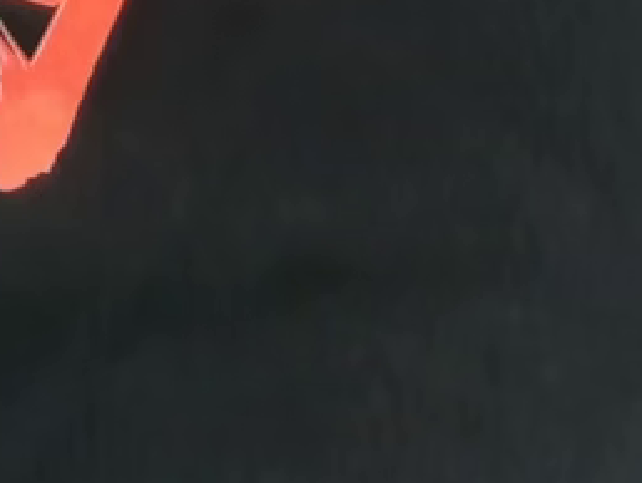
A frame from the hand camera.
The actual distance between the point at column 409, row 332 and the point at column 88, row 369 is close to 5 cm.
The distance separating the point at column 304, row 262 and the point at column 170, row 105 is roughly 3 cm.
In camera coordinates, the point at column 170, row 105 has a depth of 23 cm.
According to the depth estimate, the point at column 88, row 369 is 24 cm from the camera.
